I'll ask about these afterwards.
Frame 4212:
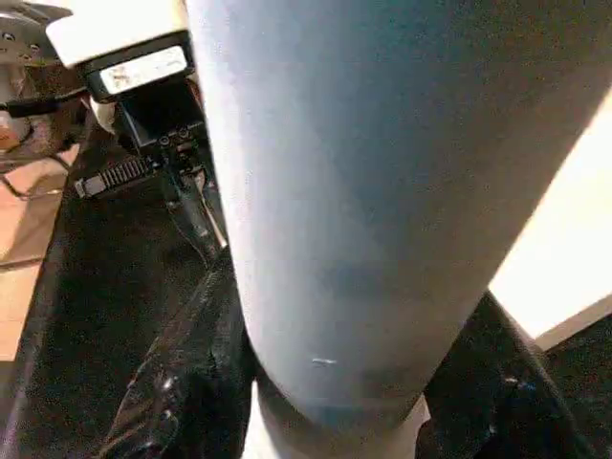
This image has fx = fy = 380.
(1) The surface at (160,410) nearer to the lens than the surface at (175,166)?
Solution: Yes
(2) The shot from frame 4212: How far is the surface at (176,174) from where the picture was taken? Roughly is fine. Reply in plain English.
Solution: The surface at (176,174) is at a depth of 23 centimetres.
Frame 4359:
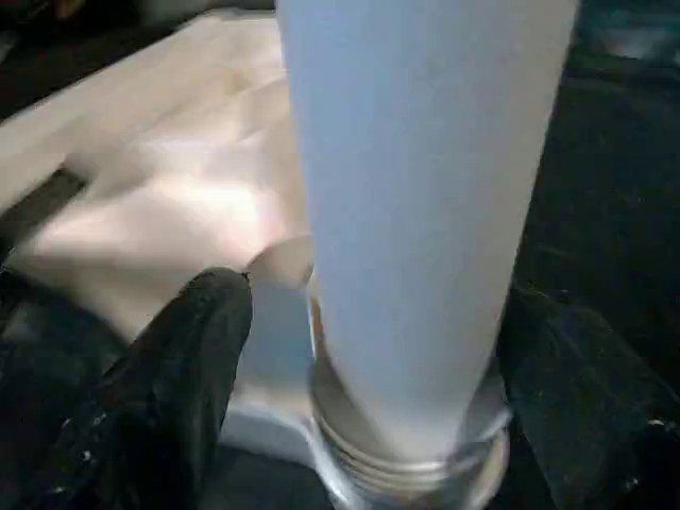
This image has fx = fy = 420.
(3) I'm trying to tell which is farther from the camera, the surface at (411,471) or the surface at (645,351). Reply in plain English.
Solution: In this photo, of the surface at (411,471) and the surface at (645,351), the more distant one is the surface at (645,351).
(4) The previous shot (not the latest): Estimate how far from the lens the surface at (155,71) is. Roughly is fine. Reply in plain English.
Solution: From where the picture was taken, the surface at (155,71) is about 16 centimetres away.
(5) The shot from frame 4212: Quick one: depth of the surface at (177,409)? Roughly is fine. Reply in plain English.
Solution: The depth of the surface at (177,409) is 6 centimetres.
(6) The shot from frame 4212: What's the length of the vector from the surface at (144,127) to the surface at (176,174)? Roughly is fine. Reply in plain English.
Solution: The surface at (144,127) and the surface at (176,174) are 3 centimetres apart.
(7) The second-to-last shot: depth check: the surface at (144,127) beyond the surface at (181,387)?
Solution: Yes
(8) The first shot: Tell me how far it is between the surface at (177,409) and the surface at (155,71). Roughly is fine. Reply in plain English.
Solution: The real-world distance between the surface at (177,409) and the surface at (155,71) is approximately 15 centimetres.
